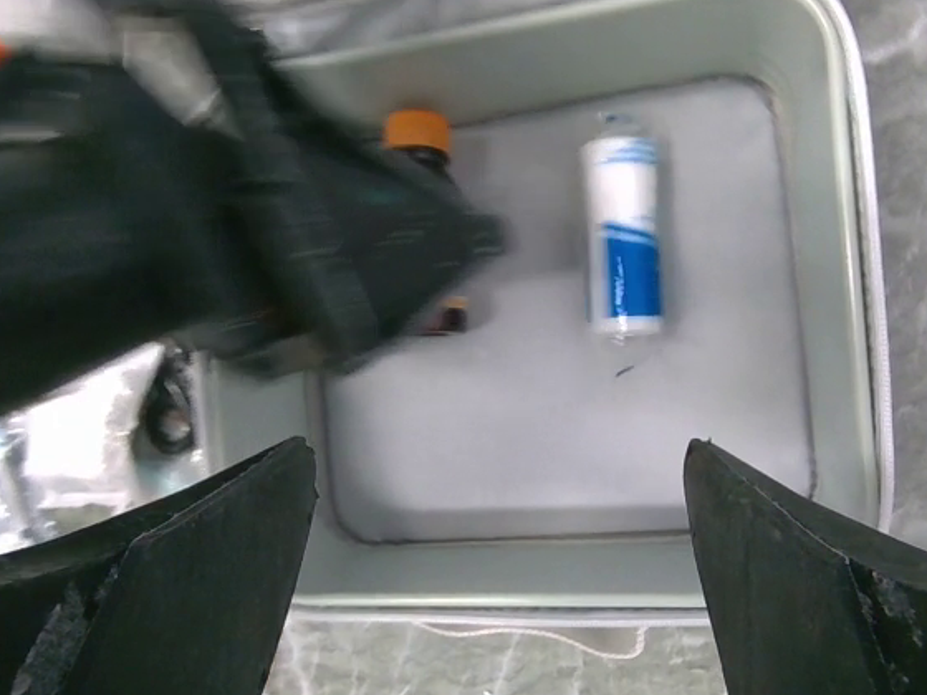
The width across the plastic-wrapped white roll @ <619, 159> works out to 3.0 cm.
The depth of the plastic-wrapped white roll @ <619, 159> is 29.1 cm.
